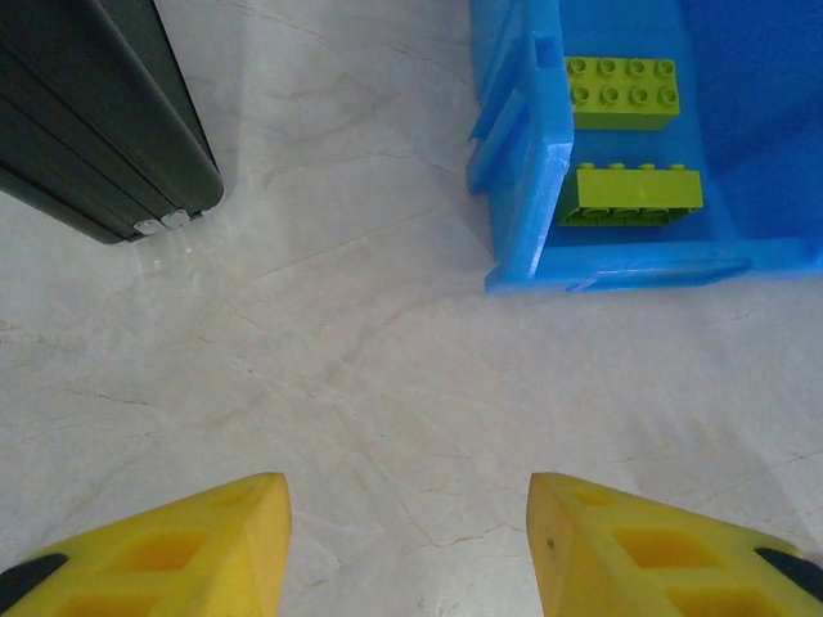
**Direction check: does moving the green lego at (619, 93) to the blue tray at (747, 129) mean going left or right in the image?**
right

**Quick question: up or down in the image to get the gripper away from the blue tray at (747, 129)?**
down

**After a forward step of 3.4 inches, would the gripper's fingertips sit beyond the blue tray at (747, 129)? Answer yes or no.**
no

